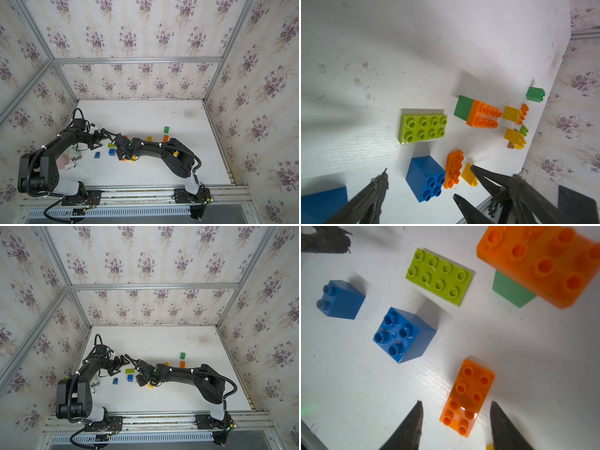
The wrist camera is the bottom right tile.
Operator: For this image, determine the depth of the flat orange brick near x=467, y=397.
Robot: approximately 11.7cm
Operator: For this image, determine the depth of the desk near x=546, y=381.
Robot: approximately 11.1cm
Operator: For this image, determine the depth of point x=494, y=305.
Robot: approximately 11.9cm
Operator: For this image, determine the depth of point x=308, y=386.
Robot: approximately 17.6cm
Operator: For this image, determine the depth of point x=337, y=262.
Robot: approximately 15.9cm
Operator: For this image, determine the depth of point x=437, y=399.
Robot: approximately 13.5cm
